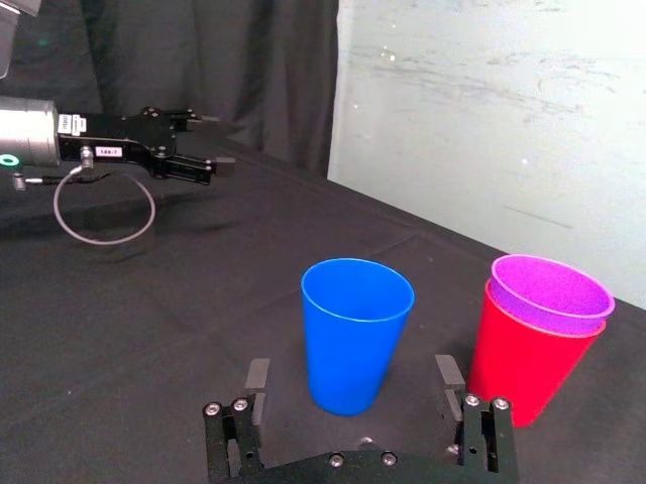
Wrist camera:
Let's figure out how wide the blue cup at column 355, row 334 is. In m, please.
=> 0.055 metres
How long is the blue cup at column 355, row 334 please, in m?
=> 0.095 metres
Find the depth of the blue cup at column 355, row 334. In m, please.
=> 0.206 metres
